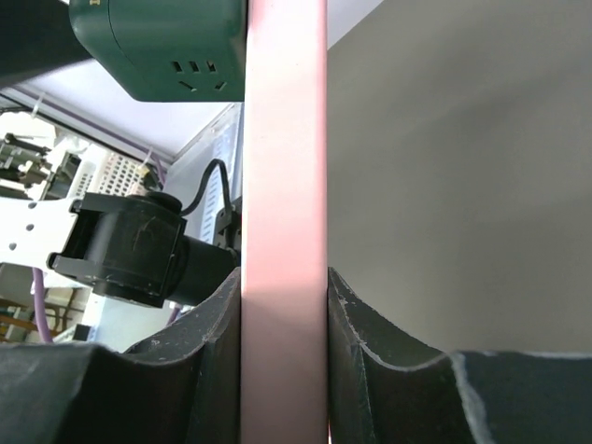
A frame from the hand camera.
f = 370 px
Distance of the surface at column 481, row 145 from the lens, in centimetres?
roughly 22.2 centimetres
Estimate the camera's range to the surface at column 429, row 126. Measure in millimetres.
roughly 259 millimetres
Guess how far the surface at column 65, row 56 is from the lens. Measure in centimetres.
roughly 17.8 centimetres
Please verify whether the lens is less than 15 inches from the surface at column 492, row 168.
yes
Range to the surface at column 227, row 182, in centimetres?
roughly 41.3 centimetres
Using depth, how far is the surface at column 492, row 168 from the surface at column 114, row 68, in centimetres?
roughly 20.0 centimetres
